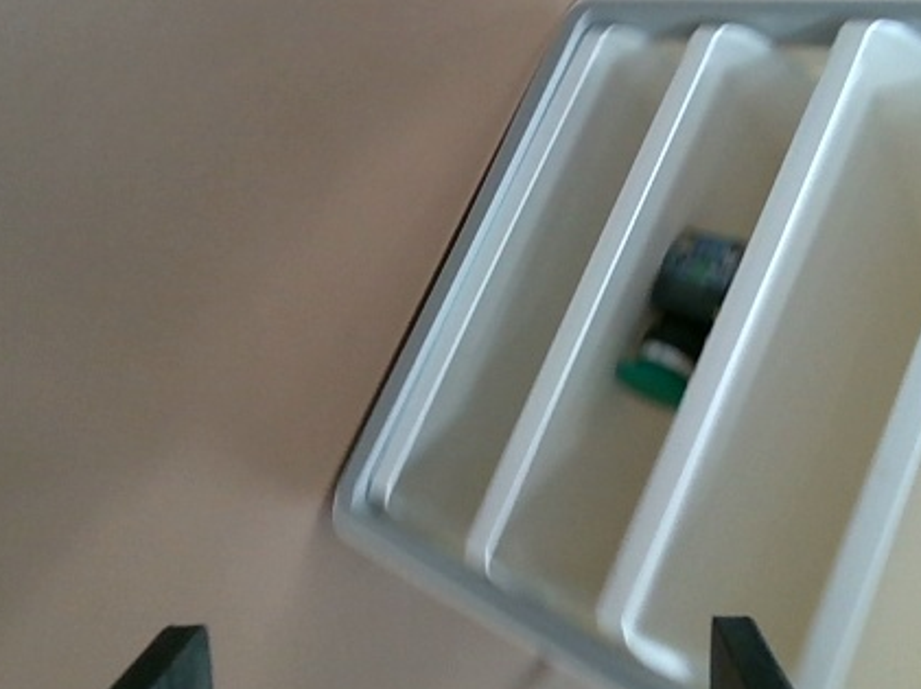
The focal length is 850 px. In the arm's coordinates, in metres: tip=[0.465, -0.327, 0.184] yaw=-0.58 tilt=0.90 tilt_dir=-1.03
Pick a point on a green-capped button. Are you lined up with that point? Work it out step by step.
Green-capped button: at (670, 331)
Where the gripper would land, going straight down: (56, 354)
Error right in the image ≈ 0.214 m
Error up in the image ≈ -0.039 m, after correcting for the viewing angle (in raw pixels, the point is above the landing spot)
Image right, in the arm's axes = (cos(yaw), sin(yaw)) = (cos(-0.58), sin(-0.58)) = (0.836, -0.548)
Image up, in the arm's axes = (-sin(yaw), cos(yaw)) = (0.548, 0.836)
Move = error right * image right + error up * image up = 0.214 * (0.836, -0.548) + (-0.039) * (0.548, 0.836) = (0.158, -0.150) m
Target = tip + move = (0.465, -0.327) + (0.158, -0.150) = (0.623, -0.477) m
Distance to move = sqrt(0.158^2 + (-0.150)^2) = 0.218 m
Lined up (within 0.02 m)? 0.218 >= 0.02, so no
